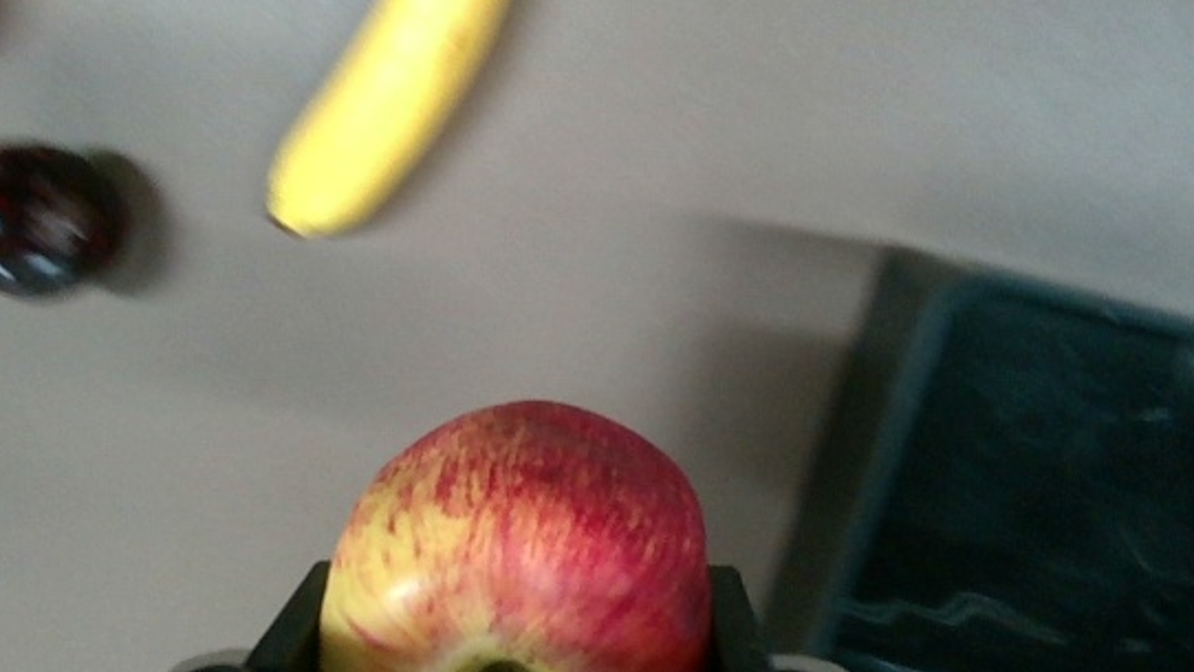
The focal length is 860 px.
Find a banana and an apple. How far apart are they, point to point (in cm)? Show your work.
Banana: pixel (410, 62), depth ~ 28.9 cm
Apple: pixel (518, 607), depth ~ 12.2 cm
Offset in the image plane ~ 13.5 cm
Depth offset = 28.9 - 12.2 = 16.7 cm
Distance = sqrt(offset in the image plane**2 + depth offset**2) = sqrt(13.5**2 + 16.7**2) = 21.5 cm
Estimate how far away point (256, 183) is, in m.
0.349
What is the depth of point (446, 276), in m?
0.347
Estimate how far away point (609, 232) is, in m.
0.333
